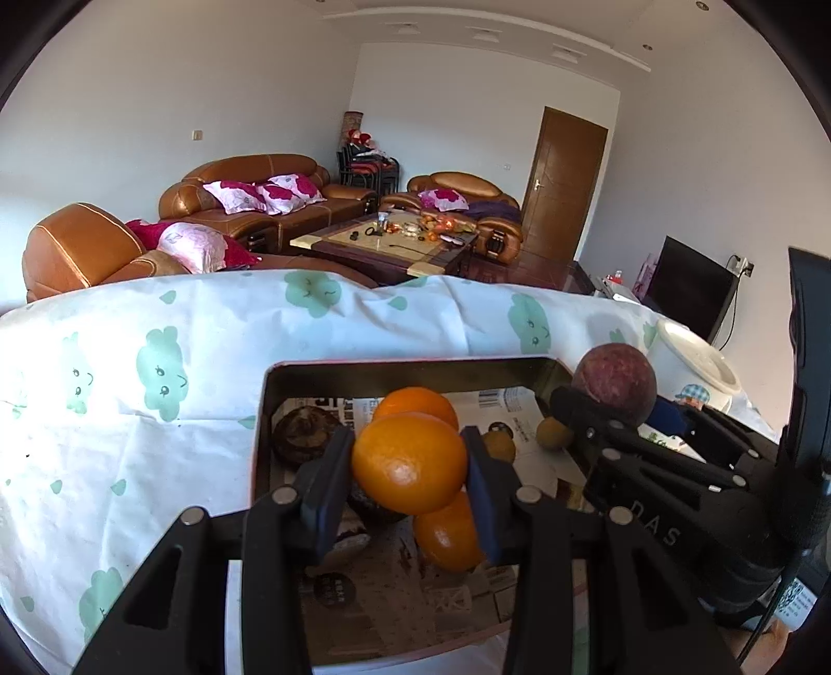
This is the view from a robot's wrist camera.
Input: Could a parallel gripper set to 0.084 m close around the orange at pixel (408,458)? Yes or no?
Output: yes
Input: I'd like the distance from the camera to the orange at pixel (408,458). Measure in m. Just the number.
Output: 0.094
